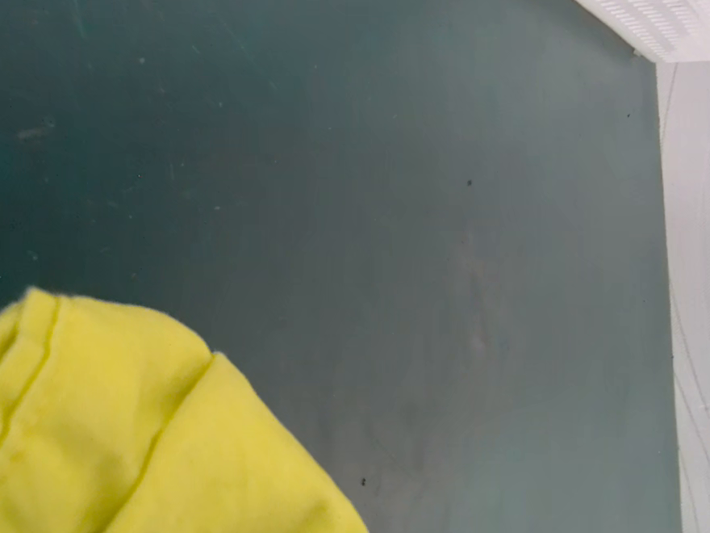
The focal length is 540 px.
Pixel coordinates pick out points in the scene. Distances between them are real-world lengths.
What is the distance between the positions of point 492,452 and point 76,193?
0.21 metres

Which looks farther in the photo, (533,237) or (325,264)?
(533,237)

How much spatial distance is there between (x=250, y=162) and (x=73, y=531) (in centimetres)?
9.5

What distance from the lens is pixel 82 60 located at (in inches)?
4.10

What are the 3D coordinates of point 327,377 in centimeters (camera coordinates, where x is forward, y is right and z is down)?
(16.5, -0.9, 3.1)

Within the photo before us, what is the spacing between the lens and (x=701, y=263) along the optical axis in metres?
0.62

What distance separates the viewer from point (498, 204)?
0.891 feet

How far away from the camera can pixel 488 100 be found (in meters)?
0.27

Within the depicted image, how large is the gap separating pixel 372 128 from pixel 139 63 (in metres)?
0.09

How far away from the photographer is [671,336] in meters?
0.63

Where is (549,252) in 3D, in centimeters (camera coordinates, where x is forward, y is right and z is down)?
(32.2, 9.5, -0.5)

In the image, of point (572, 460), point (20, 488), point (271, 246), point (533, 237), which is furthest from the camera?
point (572, 460)

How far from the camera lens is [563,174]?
346 millimetres

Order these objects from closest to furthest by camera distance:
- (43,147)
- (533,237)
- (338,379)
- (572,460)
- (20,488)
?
(20,488) → (43,147) → (338,379) → (533,237) → (572,460)

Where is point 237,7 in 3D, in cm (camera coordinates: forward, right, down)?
(14.2, -3.1, -6.2)

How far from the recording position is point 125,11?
0.373 feet

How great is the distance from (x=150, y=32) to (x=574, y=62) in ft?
0.99

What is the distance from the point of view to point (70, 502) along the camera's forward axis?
0.07 m

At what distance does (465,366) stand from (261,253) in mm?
123

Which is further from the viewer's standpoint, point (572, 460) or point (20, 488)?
point (572, 460)

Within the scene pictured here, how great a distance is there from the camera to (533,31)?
31.5 cm

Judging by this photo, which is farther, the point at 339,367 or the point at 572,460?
the point at 572,460

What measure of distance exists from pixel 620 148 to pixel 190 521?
42.6cm
